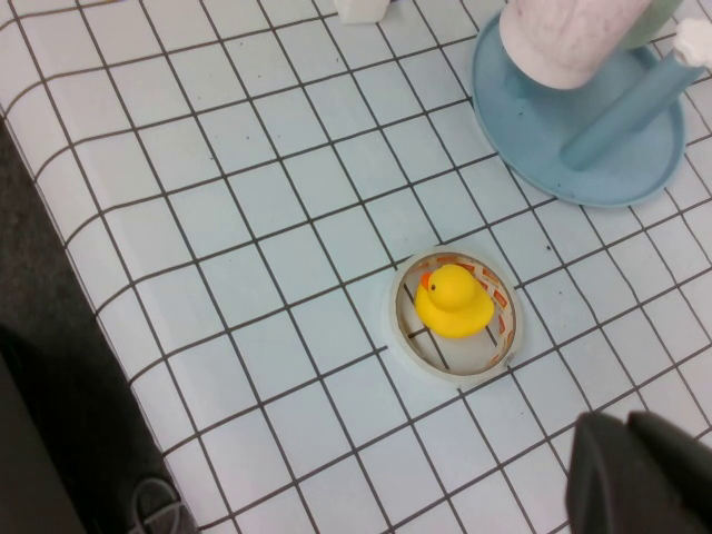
**Compute the norm of the vector from the yellow duck at 453,302 to the point at 263,148.**
0.164 m

**From where this photo was taken, how far away is the pink cup at 567,38?**
0.423 m

**The stand at 590,167 is how far from the camera?**
0.512 m

**Give the 3D distance separating the pink cup at 567,38 and the stand at 590,167.**
0.120 m

